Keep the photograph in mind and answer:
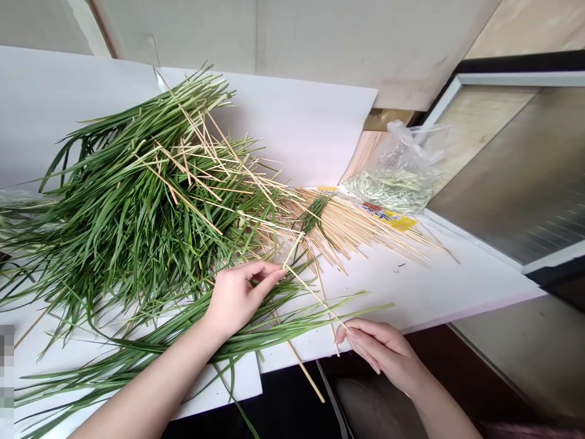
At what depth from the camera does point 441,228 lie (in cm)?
57.8

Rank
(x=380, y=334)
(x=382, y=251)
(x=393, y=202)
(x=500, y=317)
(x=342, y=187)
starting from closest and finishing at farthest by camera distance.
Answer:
(x=380, y=334) < (x=382, y=251) < (x=393, y=202) < (x=342, y=187) < (x=500, y=317)

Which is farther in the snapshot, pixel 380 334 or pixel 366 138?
pixel 366 138

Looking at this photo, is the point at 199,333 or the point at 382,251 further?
the point at 382,251

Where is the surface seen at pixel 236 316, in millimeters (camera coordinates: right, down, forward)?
(-62, 141, 205)

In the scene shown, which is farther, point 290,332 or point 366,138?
point 366,138

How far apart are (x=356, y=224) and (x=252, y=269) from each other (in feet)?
1.209

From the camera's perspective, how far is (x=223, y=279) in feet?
0.730

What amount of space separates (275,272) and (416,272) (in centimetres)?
32.6

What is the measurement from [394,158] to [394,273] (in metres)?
0.398

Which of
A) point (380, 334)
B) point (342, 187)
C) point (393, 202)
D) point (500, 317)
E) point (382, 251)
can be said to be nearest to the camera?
point (380, 334)

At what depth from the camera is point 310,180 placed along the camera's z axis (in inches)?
30.44

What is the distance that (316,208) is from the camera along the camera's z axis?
0.576 metres

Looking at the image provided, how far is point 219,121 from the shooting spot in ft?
1.623

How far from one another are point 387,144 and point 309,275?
19.68 inches

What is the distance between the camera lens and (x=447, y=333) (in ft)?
5.075

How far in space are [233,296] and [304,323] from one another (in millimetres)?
111

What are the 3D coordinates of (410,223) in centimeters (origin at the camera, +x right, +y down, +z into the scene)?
(32.5, 1.5, 57.3)

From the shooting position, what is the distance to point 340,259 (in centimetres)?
42.1

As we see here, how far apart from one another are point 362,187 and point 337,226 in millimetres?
239

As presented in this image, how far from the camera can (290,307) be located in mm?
311

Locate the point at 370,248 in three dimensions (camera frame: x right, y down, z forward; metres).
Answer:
(0.176, 0.088, 0.462)

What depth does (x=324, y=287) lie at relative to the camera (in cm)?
35.5
